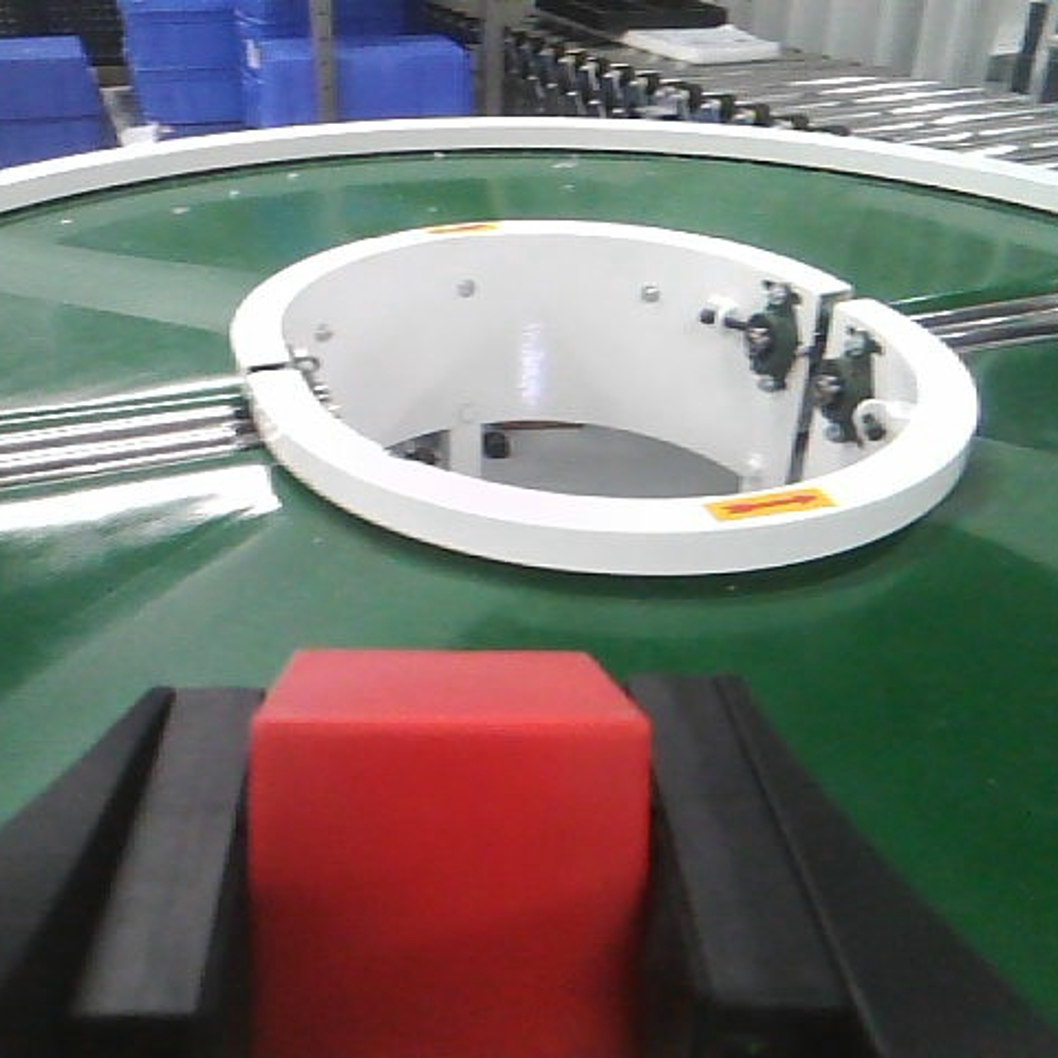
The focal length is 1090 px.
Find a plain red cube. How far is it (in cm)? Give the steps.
Pixel: (455, 816)
Endpoints: (250, 854), (649, 854)
Apparent span = 649 − 250 = 399 px
Physical span ≈ 3.5 cm
Depth = focal length × physical span / apparent span = 1090 × 3.5 / 399 = 9.6 cm
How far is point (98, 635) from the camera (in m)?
0.631
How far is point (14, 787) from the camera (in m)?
0.526
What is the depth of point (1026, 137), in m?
1.903
